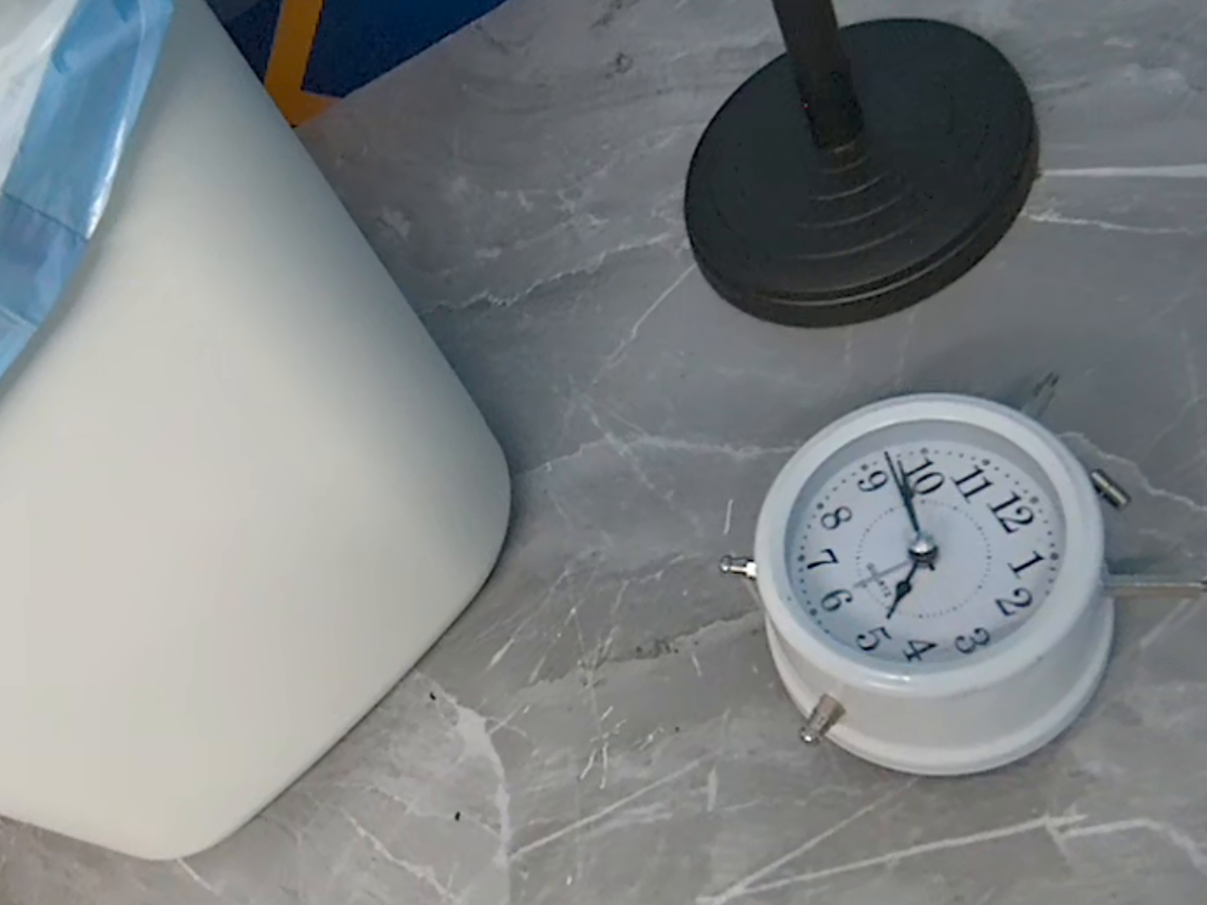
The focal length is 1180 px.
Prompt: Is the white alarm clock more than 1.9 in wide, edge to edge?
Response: Yes.

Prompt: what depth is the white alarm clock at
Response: 11.7 in.

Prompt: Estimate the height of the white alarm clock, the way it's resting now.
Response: 2.0 in.

